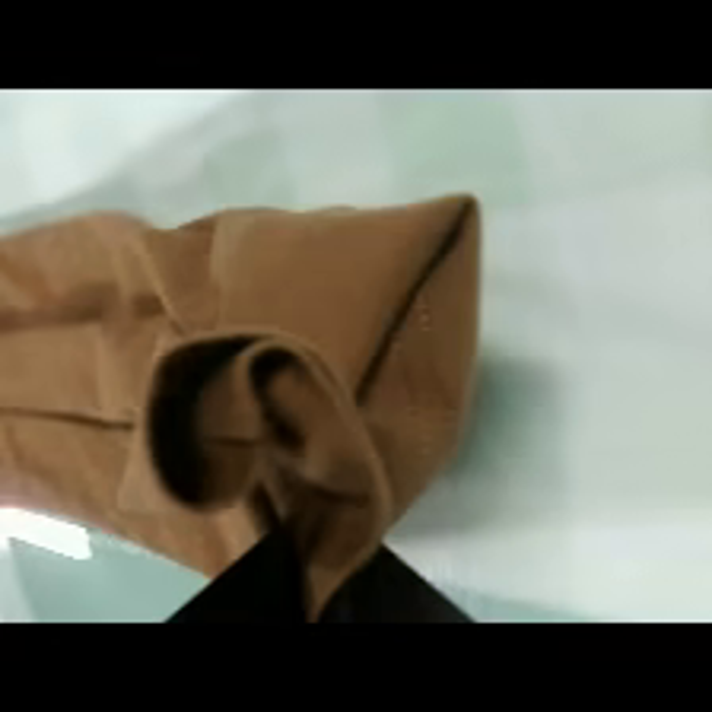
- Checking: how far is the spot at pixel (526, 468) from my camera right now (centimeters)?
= 20.4
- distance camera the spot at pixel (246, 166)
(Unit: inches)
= 9.2
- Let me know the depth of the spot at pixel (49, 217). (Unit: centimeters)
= 32.4
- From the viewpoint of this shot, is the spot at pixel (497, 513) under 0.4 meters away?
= Yep
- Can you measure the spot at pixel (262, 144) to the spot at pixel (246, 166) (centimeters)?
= 1.1
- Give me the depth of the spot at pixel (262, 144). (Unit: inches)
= 8.9
